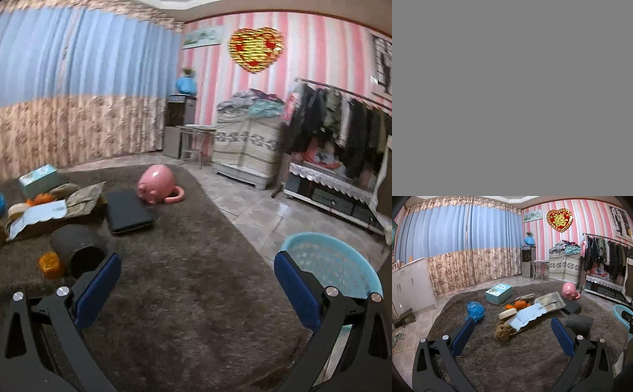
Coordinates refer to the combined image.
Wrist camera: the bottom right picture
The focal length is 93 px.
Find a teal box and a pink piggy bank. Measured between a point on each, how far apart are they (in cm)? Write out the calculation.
Teal box: pixel (499, 293), depth: about 38.0 cm
Pink piggy bank: pixel (569, 291), depth: about 37.4 cm
Offset in the image plane: about 32.2 cm
Depth offset = 38.0 - 37.4 = 0.6 cm
Distance = sqrt(offset in the image plane^2 + depth offset^2) = sqrt(32.2^2 + 0.6^2) = 32.2 cm
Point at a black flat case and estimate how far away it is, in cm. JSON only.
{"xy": [572, 307], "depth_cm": 31.4}
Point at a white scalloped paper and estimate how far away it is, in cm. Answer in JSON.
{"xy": [528, 315], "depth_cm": 26.9}
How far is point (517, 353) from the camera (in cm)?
18.3
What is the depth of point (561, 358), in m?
0.15
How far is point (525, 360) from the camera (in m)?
0.16
